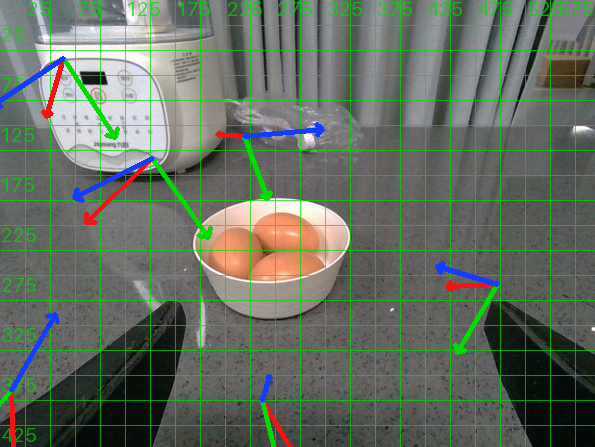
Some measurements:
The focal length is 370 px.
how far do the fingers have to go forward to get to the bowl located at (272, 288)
11.1 cm
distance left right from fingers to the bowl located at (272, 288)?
left 2.5 cm
